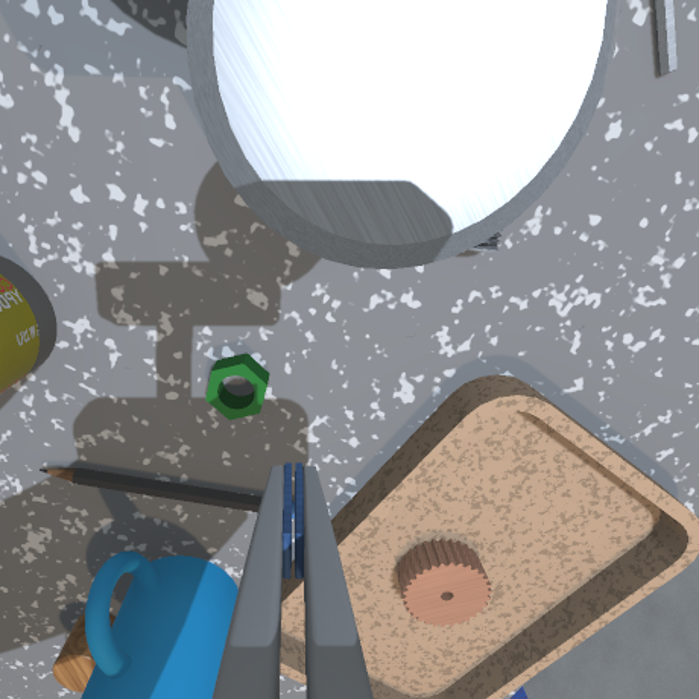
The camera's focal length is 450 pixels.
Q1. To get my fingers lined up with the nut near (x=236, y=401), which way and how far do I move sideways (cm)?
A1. Probably 2.8cm to the left.

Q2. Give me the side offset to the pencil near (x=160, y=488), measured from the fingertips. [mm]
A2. Roughly 69mm to the left.

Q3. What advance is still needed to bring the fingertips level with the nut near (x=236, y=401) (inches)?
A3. Something like 4.3in.

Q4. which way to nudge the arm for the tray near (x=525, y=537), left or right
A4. right

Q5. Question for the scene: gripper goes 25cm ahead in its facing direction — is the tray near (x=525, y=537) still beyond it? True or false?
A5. false

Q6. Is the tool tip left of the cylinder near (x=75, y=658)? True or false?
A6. false

